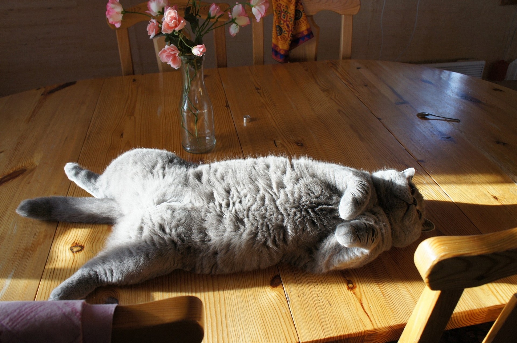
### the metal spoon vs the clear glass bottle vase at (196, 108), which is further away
metal spoon

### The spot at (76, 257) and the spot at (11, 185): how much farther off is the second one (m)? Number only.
0.138

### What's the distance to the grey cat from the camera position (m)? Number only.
0.854

